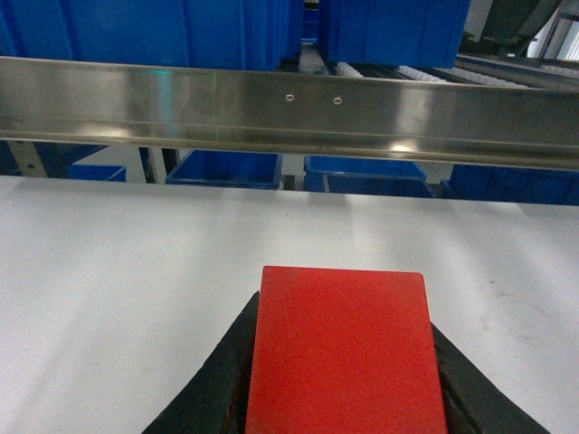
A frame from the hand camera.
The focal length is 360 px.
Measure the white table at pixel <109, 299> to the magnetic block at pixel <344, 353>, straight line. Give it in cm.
37.7 cm
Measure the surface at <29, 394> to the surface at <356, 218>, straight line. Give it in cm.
40.1 cm
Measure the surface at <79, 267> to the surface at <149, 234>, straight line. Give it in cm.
8.7 cm
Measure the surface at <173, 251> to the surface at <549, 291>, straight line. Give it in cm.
44.5 cm
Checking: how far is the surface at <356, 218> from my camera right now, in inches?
20.2 in
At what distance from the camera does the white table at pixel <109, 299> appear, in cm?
38.1 cm
